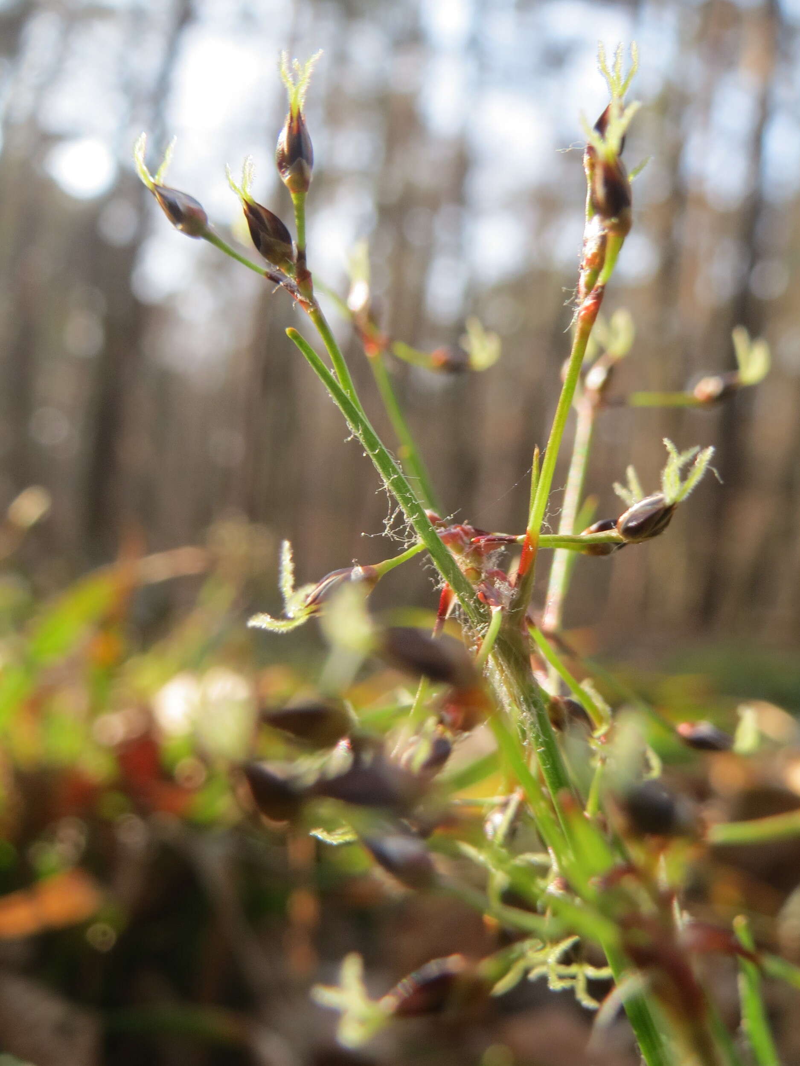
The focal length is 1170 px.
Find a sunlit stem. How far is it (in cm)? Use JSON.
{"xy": [573, 380], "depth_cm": 4.7}
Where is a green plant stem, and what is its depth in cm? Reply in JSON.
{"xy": [452, 575], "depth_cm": 4.7}
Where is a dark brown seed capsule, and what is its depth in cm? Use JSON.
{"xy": [372, 783], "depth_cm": 3.9}
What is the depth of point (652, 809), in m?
0.04
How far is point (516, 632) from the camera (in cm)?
4.8
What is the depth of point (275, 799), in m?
0.04
